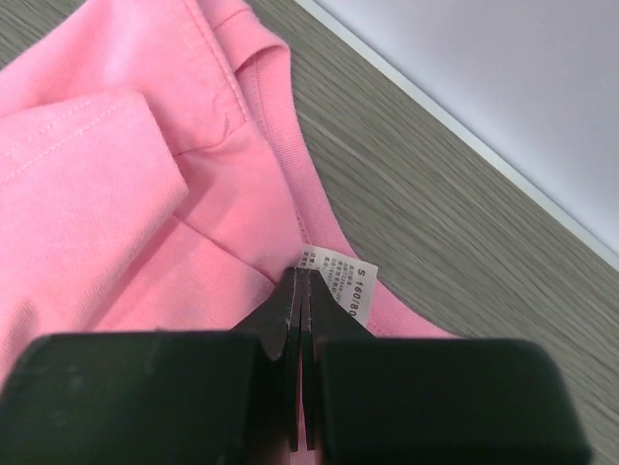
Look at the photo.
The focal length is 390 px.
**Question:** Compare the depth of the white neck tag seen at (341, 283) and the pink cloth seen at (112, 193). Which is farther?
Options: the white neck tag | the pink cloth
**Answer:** the white neck tag

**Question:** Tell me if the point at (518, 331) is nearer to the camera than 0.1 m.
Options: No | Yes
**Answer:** No

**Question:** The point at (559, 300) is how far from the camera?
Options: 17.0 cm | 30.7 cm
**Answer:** 17.0 cm

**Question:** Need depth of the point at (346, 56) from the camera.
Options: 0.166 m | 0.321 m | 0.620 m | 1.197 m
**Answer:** 0.166 m

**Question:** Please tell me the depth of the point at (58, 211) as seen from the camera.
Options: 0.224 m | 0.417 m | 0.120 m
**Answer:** 0.120 m

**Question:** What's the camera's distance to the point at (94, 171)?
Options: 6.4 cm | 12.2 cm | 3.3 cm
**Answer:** 12.2 cm

